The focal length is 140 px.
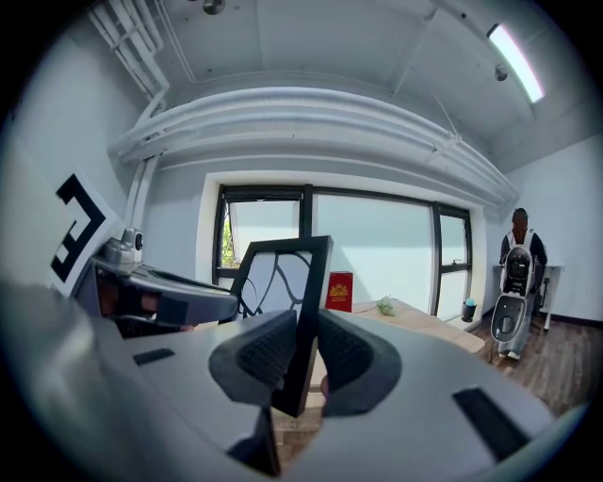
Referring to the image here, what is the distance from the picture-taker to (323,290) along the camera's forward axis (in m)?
0.115

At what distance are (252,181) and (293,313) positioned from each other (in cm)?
141.9

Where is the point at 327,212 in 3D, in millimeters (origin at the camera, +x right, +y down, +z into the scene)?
(222, -287, 1451)

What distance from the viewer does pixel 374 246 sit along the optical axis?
57.39 inches

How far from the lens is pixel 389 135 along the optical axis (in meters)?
0.843

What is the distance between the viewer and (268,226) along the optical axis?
5.013 feet

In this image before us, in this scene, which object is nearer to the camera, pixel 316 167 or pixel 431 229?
pixel 316 167

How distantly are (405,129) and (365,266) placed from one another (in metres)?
1.303

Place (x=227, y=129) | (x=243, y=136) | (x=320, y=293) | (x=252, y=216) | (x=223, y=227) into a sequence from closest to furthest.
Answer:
1. (x=320, y=293)
2. (x=227, y=129)
3. (x=243, y=136)
4. (x=223, y=227)
5. (x=252, y=216)

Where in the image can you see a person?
[538, 247]

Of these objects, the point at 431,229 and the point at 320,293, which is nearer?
the point at 320,293

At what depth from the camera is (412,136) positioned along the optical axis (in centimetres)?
81.1

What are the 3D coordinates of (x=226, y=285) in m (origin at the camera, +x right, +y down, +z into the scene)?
(-0.805, 0.466, 1.293)

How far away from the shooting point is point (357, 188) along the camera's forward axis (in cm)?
140.3

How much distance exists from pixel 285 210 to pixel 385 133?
1173mm

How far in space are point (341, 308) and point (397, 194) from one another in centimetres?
144.0

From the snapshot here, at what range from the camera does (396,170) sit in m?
1.170

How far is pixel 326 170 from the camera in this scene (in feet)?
3.657
